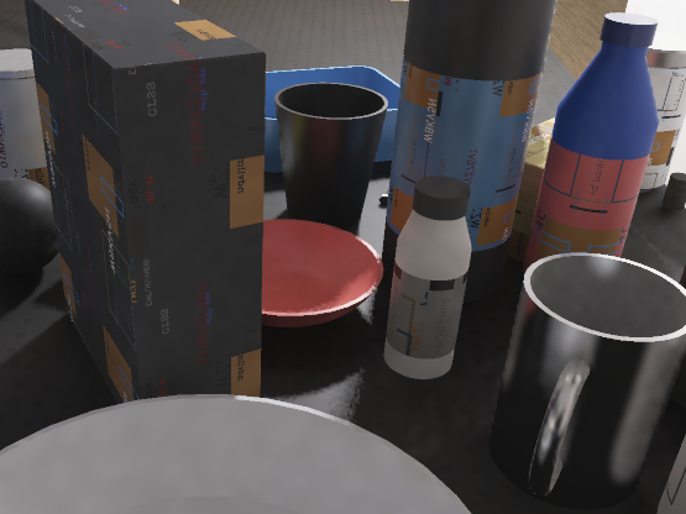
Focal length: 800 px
The bowl at (314, 272) to pixel (302, 481), how far?
A) 10 centimetres B) 22 centimetres C) 5 centimetres D) 2 centimetres
B
The mug at (605, 371) to the ball at (12, 225), how far?
A) 20 centimetres B) 37 centimetres
B
Pixel (79, 139) to the bottle at (598, 148), how far?
A) 46 centimetres B) 30 centimetres
B
Pixel (487, 164) to pixel (326, 455), how far?
A) 23 centimetres B) 12 centimetres
A
Pixel (300, 324) to pixel (167, 513), how far?
A) 11 centimetres B) 8 centimetres C) 16 centimetres
C
Quick one: depth of the ball at (12, 225)?
A) 31 centimetres B) 19 centimetres C) 11 centimetres D) 51 centimetres
D
Tell me the distance from the camera to the bottle at (598, 148).
A) 26 centimetres B) 95 centimetres C) 184 centimetres D) 49 centimetres
D
Depth estimate for pixel (79, 139), please.
A) 19 centimetres B) 75 centimetres C) 149 centimetres D) 38 centimetres
D
